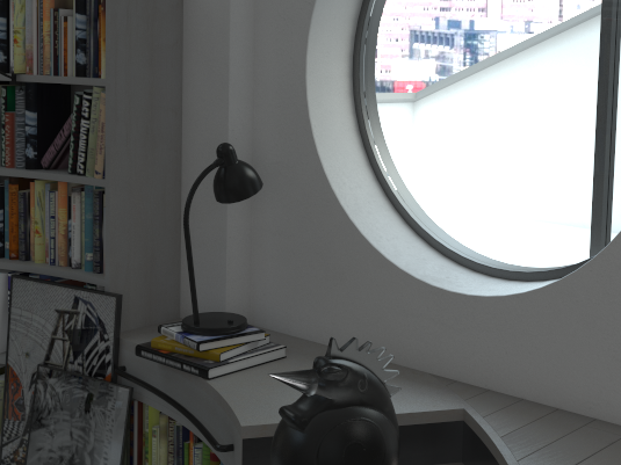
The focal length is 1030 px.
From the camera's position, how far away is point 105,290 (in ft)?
13.2

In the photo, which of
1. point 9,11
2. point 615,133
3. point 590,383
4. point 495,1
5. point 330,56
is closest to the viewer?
point 590,383

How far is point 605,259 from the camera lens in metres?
3.05

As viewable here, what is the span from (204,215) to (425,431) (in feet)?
4.48

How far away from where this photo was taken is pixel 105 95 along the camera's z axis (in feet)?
12.8

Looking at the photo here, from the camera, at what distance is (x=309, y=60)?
12.6ft

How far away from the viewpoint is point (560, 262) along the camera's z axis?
858 inches

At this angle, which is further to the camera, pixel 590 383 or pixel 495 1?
pixel 495 1

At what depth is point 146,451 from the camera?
3991 millimetres

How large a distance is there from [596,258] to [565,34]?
2063cm

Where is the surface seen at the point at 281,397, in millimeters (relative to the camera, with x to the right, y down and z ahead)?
(-88, 519, 3332)

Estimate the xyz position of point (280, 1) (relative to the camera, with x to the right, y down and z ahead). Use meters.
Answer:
(-0.12, -0.88, 3.87)

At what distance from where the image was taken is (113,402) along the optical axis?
3.93m

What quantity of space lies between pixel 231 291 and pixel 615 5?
17521mm

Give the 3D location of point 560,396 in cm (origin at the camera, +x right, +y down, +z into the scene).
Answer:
(78, 51, 322)

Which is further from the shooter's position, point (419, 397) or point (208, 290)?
point (208, 290)

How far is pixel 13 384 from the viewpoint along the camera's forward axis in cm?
428

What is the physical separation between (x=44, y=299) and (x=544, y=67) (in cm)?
2012

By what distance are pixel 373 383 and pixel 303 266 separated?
53.9 inches

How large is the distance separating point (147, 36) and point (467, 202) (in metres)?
20.1

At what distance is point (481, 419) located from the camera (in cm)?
313

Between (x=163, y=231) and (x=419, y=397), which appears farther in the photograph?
(x=163, y=231)

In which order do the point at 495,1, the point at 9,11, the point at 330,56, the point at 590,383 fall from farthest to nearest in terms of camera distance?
the point at 495,1 > the point at 9,11 > the point at 330,56 > the point at 590,383
